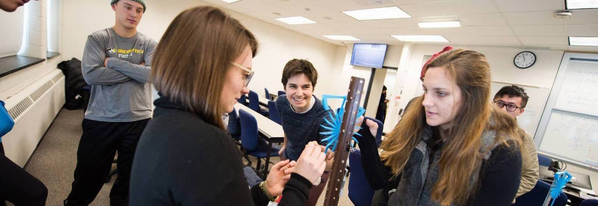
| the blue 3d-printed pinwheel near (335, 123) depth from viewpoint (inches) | 39.4 |
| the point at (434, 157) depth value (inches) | 46.5 |
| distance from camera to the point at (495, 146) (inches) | 41.4 |
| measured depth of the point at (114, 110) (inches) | 58.8 |
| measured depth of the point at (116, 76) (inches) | 57.8 |
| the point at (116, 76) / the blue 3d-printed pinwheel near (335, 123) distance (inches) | 47.0 |
